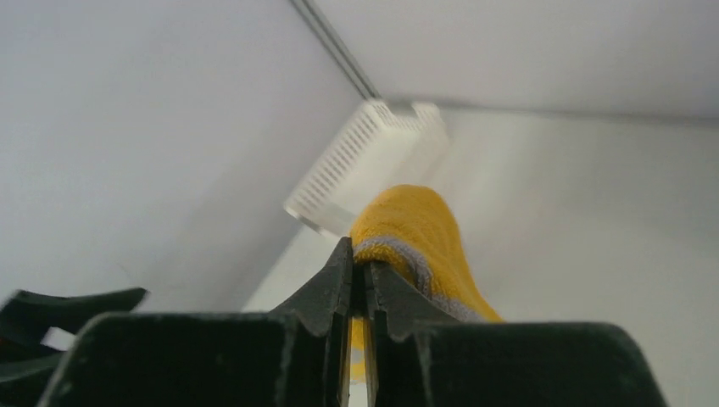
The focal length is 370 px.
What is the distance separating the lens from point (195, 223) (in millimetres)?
714

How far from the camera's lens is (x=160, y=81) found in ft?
2.04

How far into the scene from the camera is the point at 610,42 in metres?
0.43

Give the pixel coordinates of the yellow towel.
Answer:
[416, 225]

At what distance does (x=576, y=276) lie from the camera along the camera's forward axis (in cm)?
43.2

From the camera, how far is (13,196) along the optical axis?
54.5 cm

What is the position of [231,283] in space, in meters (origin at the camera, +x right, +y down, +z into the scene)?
(-0.282, 0.173, 0.788)

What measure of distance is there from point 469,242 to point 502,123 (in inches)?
9.24

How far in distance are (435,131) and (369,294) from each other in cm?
58.9

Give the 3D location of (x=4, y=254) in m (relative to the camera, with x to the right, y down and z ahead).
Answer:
(-0.548, 0.078, 0.554)

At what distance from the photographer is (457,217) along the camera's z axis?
0.59 metres

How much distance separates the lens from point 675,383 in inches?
13.09

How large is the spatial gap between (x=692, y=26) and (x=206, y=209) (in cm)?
75.7

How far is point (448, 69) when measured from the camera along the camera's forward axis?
0.64 m

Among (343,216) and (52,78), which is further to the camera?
(343,216)

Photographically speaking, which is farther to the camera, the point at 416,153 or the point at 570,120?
the point at 416,153

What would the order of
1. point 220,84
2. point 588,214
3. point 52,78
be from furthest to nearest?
point 220,84 > point 52,78 > point 588,214

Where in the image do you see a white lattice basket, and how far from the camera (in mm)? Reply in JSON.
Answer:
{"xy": [365, 161], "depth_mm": 803}

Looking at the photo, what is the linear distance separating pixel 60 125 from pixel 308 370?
0.71 meters
